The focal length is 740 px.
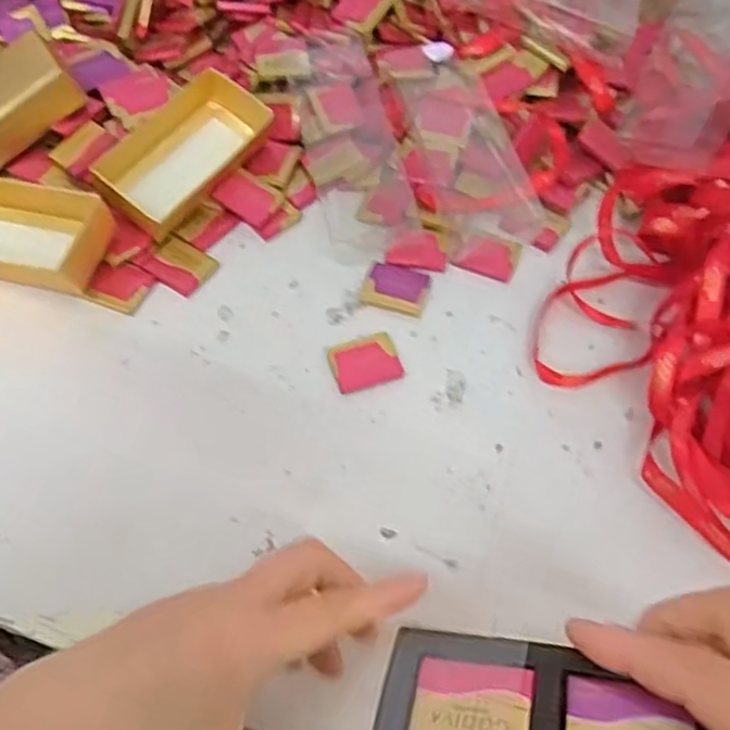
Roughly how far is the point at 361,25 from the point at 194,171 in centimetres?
16.5

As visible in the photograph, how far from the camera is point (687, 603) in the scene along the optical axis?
244 millimetres

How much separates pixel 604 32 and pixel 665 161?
134 millimetres

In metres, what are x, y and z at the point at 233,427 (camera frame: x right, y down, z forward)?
(-0.076, 0.036, 0.426)

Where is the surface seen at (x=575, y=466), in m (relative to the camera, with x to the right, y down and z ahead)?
(0.117, 0.057, 0.413)

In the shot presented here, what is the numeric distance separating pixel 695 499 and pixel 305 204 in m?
0.31

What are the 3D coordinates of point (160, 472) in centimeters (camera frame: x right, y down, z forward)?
(-11.4, 5.9, 41.1)

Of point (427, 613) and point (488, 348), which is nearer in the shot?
point (427, 613)

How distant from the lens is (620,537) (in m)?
0.39

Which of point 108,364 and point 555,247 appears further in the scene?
point 555,247

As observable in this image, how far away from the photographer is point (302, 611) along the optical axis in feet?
0.91

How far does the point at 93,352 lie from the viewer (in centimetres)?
45.0

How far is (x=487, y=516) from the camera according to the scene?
1.305ft

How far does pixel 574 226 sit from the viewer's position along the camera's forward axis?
1.658 feet

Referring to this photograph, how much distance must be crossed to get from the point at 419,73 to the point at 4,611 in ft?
1.43

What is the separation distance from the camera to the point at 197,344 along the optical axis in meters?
0.45

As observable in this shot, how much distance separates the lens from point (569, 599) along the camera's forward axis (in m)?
0.37

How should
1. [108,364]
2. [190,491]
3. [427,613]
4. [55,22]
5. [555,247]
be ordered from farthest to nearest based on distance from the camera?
[55,22] > [555,247] > [108,364] > [190,491] > [427,613]

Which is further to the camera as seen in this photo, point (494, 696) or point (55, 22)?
point (55, 22)

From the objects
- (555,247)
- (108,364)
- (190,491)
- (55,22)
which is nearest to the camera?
(190,491)

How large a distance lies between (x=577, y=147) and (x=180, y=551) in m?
0.38

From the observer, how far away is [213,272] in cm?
48.4

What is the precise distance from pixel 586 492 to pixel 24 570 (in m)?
0.30
